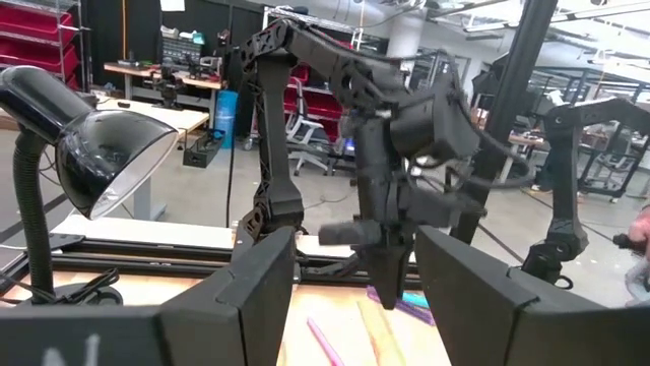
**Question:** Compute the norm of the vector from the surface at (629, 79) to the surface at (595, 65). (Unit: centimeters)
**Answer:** 44.8

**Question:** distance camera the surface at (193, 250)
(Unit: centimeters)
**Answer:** 61.3

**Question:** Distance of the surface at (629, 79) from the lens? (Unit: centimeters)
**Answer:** 452.5

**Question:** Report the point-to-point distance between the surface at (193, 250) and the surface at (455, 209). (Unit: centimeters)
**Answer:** 48.3

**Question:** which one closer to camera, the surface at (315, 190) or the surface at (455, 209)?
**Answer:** surface at (455, 209)

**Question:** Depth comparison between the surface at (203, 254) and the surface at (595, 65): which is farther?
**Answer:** surface at (595, 65)

